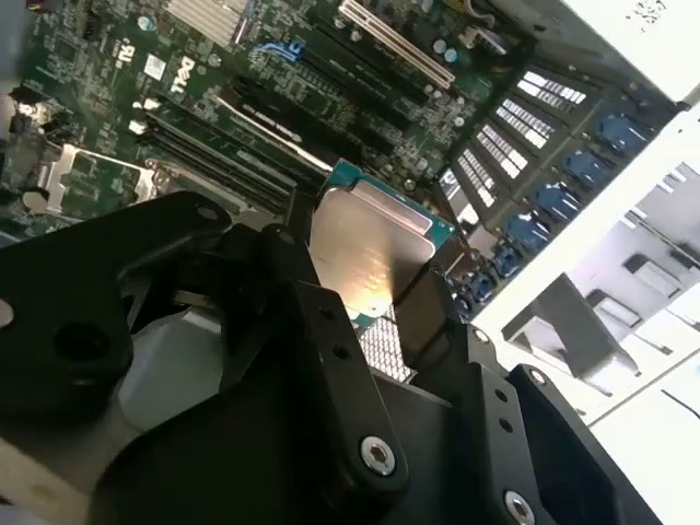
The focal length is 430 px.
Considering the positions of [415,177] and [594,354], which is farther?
[415,177]

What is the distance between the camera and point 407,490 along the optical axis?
0.199 feet

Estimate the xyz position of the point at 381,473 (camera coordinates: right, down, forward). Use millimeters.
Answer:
(4, 29, 60)

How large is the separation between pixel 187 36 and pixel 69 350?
28.1 cm

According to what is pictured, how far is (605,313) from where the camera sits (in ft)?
1.389

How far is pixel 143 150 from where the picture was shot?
1.063 feet

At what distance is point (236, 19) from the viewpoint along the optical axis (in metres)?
0.275

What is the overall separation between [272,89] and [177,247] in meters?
0.242

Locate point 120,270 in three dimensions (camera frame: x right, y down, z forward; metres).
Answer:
(-0.040, 0.002, 0.076)

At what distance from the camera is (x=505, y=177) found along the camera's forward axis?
244 millimetres

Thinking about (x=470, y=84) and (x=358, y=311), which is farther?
(x=470, y=84)

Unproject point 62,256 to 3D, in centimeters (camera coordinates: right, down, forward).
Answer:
(-4.9, -0.1, 7.3)

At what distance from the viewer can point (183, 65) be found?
0.963ft

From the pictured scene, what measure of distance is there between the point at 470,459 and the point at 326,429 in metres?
0.029

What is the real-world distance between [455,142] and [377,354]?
16.7 cm

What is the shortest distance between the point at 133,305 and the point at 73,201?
0.324 metres

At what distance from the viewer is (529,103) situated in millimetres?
262

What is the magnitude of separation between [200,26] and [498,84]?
202mm

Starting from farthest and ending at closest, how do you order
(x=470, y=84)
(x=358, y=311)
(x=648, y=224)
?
(x=648, y=224) → (x=470, y=84) → (x=358, y=311)

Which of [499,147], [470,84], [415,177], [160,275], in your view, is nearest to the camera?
[160,275]

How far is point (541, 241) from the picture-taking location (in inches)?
8.59

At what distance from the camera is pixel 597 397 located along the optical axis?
50.5 cm

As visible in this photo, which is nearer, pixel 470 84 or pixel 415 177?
pixel 470 84
